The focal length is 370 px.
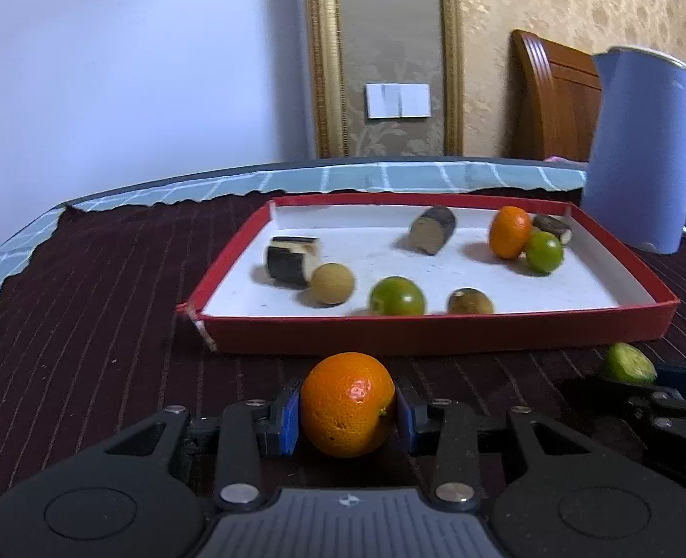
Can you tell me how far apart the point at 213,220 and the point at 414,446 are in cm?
37.3

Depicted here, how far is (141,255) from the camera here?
0.352 m

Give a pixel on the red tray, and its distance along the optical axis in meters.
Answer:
[449, 336], 0.191 meters

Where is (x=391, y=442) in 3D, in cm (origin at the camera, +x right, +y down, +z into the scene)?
(2.2, 7.4, 15.5)

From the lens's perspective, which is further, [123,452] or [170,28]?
[170,28]

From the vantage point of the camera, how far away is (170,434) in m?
0.077

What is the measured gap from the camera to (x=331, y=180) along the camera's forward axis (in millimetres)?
526

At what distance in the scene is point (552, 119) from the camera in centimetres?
89.6

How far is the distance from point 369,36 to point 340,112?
0.701 ft

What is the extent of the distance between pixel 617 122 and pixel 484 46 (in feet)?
2.544

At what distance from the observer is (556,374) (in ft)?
0.596

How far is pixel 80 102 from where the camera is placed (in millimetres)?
688

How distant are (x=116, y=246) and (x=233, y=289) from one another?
0.236 m

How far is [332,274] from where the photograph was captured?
241 millimetres

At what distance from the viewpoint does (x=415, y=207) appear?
0.346 meters

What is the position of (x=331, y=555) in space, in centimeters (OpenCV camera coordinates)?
(-0.2, 4.1, 4.4)

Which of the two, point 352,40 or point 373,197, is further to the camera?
point 352,40

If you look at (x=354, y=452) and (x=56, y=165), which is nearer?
(x=354, y=452)
